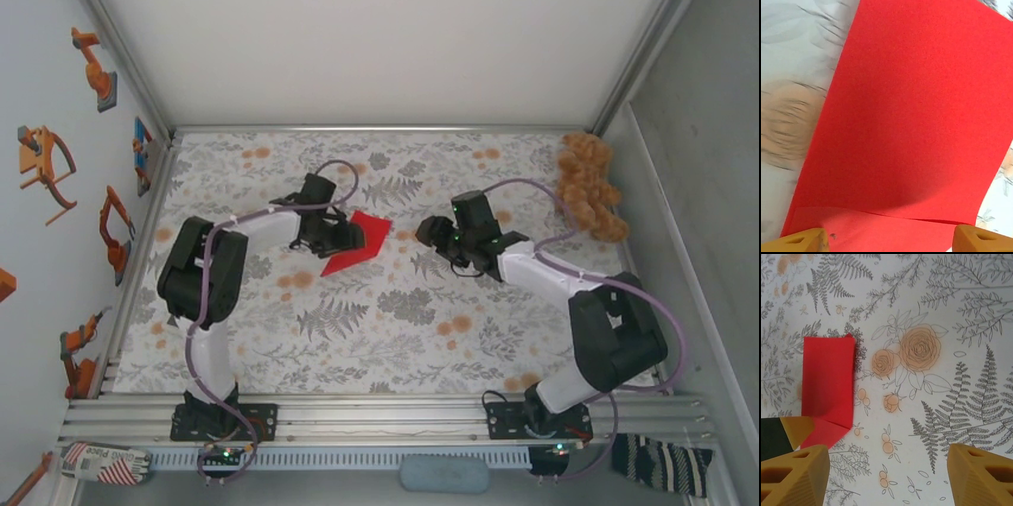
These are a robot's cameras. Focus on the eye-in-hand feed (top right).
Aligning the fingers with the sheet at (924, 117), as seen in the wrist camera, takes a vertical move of 4cm up.
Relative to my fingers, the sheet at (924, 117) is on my right.
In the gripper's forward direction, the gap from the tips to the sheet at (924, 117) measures 3cm.
